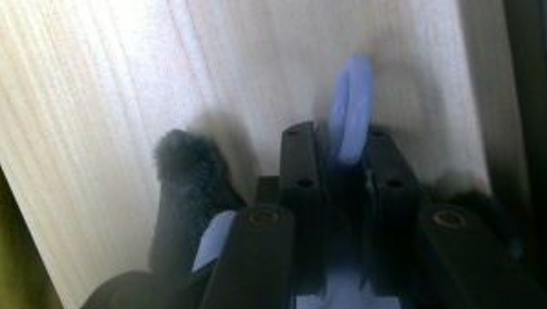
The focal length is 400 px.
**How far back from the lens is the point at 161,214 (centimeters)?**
It's roughly 11.1 centimeters from the lens.

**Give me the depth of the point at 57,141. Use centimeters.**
It's roughly 13.5 centimeters from the lens.

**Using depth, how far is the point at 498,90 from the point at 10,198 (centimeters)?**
My estimate is 22.4 centimeters.

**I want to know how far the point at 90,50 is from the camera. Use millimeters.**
About 120 millimeters from the camera.

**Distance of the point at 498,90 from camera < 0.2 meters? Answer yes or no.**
yes

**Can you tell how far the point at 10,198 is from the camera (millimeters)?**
It's 210 millimeters away.

